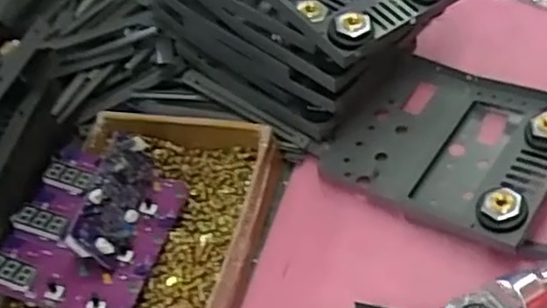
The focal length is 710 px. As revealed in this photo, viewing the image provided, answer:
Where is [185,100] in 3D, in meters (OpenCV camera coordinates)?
(-0.084, -0.052, 0.683)

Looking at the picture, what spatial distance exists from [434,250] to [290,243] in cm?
12.1

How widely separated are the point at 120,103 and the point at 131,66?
43mm

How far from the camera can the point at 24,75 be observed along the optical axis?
1.882 ft

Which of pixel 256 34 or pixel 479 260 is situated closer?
pixel 479 260

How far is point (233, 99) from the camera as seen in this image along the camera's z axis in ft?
2.175

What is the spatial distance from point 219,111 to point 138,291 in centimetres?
19.0

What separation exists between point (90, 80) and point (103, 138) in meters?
0.099

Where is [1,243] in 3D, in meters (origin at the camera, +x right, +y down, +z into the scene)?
(-0.213, 0.070, 0.561)

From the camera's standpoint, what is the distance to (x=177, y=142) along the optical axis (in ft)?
2.160

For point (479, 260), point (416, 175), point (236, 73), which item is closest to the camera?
point (479, 260)

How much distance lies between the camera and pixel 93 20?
2.619 feet

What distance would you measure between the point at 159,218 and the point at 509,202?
0.928 feet

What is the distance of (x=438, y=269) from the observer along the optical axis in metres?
0.544

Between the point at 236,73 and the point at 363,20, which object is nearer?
the point at 363,20

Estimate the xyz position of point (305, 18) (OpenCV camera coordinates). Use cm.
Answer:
(2.7, -11.2, 58.4)

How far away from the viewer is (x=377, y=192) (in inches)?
23.16

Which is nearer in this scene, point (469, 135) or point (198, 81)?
point (469, 135)

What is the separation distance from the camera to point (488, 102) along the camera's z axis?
61.5cm

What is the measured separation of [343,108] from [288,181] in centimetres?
8.2

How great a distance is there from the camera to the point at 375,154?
0.608m

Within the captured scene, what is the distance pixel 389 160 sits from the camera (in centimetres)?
60.5

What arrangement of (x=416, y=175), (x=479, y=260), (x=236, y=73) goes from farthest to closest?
(x=236, y=73) > (x=416, y=175) > (x=479, y=260)
